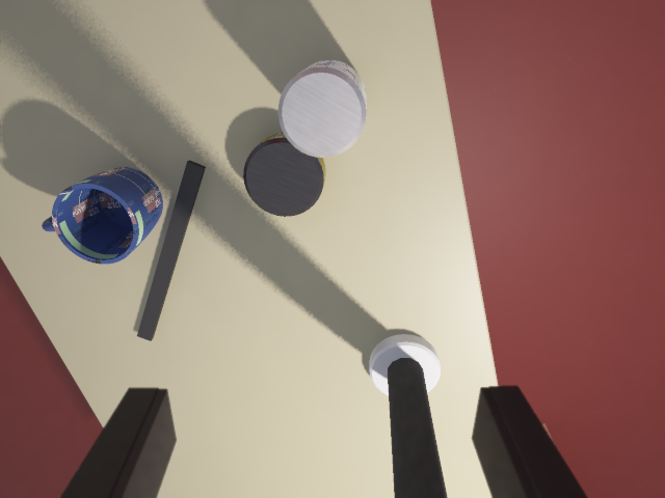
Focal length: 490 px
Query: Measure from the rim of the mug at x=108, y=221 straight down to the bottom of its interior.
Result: ~8 centimeters
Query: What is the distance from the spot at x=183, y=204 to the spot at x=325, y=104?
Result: ~24 centimeters
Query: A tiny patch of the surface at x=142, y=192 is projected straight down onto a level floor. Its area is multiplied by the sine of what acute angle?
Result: ~3 deg
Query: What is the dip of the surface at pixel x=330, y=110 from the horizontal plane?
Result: ~0 deg
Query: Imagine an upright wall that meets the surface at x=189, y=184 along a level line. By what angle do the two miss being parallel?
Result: ~90 deg
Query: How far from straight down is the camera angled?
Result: ~25 deg
